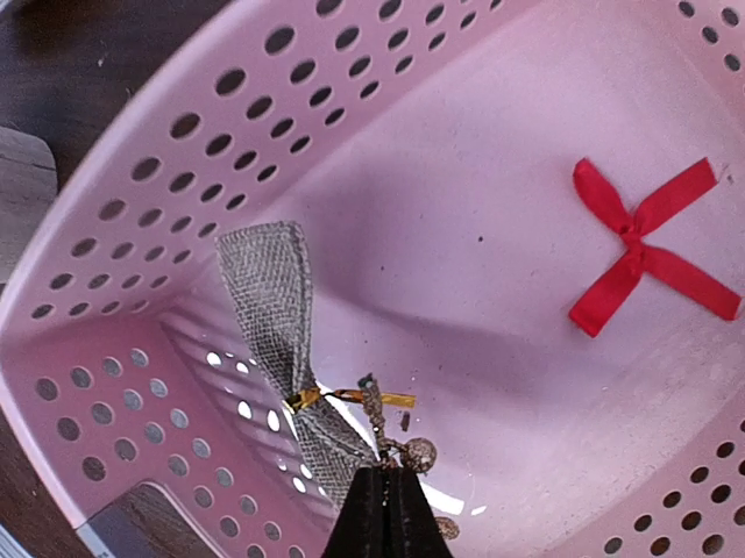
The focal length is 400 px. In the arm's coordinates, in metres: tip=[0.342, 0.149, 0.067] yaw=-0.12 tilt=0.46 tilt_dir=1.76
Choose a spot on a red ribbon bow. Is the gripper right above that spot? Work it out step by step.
Red ribbon bow: pixel (646, 249)
Where the gripper would land: (404, 423)
Error right in the image: about 0.095 m
Error up in the image: about 0.064 m
Image right, in the arm's axes = (cos(yaw), sin(yaw)) = (cos(-0.12), sin(-0.12)) = (0.993, -0.120)
Image up, in the arm's axes = (-sin(yaw), cos(yaw)) = (0.120, 0.993)
Move = error right * image right + error up * image up = 0.095 * (0.993, -0.120) + 0.064 * (0.120, 0.993) = (0.102, 0.052) m
Target = tip + move = (0.342, 0.149) + (0.102, 0.052) = (0.444, 0.201) m
Length of the move = sqrt(0.102^2 + 0.052^2) = 0.114 m
Lined up (within 0.02 m)? 0.114 >= 0.02, so no
